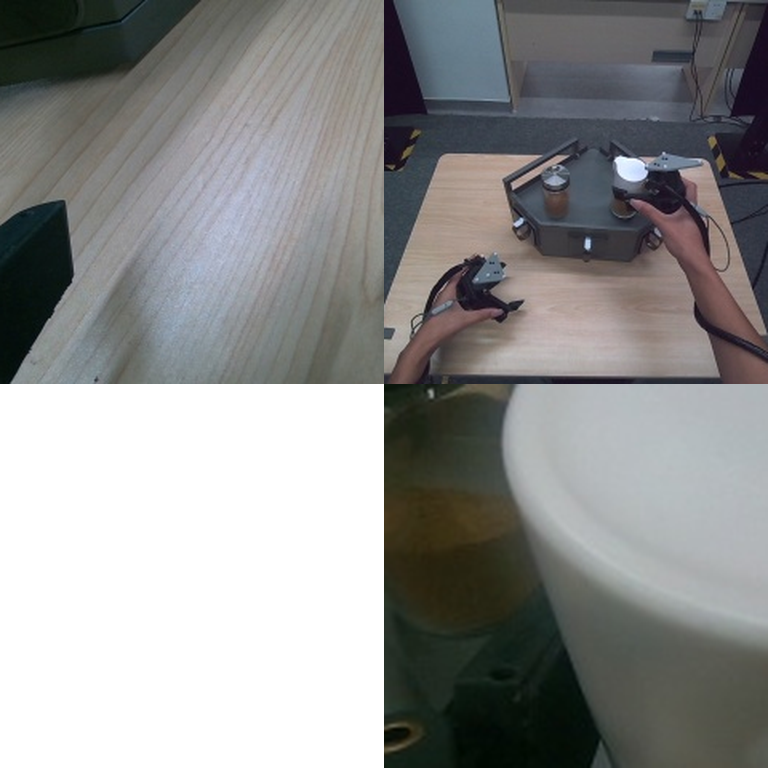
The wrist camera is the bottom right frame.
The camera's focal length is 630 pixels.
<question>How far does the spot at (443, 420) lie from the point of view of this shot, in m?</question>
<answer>That's 0.161 meters.</answer>
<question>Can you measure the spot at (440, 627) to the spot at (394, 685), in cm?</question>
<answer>2.0 centimeters</answer>
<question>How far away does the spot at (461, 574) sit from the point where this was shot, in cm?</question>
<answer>That's 19.1 centimeters.</answer>
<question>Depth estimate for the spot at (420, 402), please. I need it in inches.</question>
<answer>It's roughly 6.2 inches from the lens.</answer>
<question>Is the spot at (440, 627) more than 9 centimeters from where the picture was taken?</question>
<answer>yes</answer>
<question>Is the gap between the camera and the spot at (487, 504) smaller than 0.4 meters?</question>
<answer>yes</answer>
